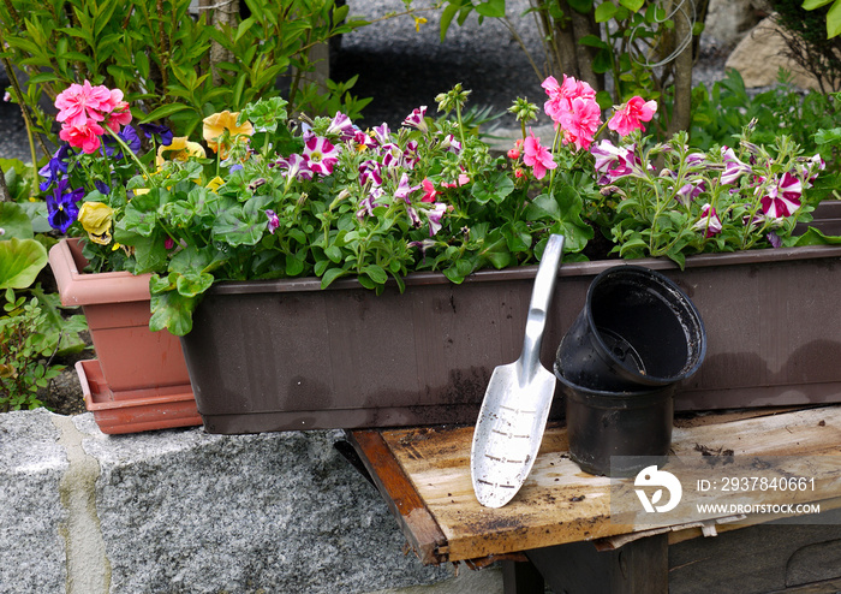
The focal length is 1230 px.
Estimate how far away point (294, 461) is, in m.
1.510
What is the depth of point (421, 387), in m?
1.336
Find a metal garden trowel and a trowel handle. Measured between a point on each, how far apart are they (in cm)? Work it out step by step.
Metal garden trowel: at (516, 401), depth ≈ 126.3 cm
Trowel handle: at (541, 301), depth ≈ 125.3 cm
Offset in the image plane ≈ 10.5 cm
Depth offset = 126.3 − 125.3 = 1.0 cm
Distance = √(offset in the image plane² + depth offset²) = √(10.5² + 1.0²) = 10.5 cm
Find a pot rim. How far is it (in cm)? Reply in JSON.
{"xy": [674, 306], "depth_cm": 125.9}
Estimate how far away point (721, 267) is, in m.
1.297
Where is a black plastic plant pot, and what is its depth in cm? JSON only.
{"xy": [632, 333], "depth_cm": 129.9}
